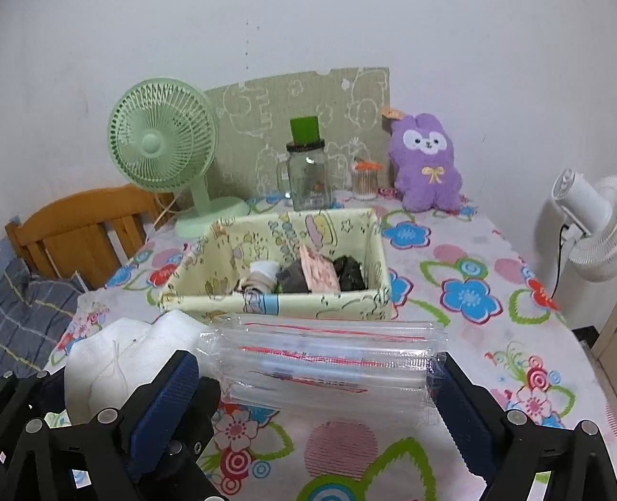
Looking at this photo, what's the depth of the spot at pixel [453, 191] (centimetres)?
Approx. 51 cm
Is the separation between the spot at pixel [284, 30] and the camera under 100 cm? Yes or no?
Yes
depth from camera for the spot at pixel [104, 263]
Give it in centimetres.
Approx. 82 cm
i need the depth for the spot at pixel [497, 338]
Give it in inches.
Approx. 10 in
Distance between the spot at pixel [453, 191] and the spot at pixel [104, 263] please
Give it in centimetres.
Approx. 102 cm
